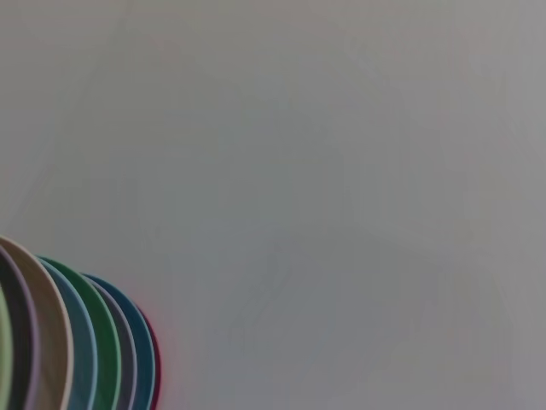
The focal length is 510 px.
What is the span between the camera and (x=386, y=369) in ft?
1.494

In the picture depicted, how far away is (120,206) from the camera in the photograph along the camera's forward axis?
0.561m

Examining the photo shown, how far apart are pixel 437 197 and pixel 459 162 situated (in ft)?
0.136

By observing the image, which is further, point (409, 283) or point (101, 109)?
point (101, 109)

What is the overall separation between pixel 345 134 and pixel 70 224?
311 millimetres

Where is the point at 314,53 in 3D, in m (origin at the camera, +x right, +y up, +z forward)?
(0.039, 0.169, 0.574)

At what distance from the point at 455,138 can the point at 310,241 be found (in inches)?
6.88

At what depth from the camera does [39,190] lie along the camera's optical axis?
0.585 metres

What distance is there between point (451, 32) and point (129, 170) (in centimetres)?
37.6

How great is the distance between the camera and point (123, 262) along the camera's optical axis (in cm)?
53.7

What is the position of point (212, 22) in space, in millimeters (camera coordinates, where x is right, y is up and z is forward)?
(-78, 217, 614)

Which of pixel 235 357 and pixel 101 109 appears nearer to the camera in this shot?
pixel 235 357

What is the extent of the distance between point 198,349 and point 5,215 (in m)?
0.276

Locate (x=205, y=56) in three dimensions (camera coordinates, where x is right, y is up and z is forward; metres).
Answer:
(-0.085, 0.173, 0.601)

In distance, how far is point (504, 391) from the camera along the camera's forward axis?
1.414 ft

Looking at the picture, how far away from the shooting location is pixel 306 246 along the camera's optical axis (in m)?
0.508

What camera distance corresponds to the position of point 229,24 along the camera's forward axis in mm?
608

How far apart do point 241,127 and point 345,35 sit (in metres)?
0.155

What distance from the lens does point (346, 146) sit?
1.749 feet

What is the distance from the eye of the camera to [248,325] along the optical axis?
0.489 metres
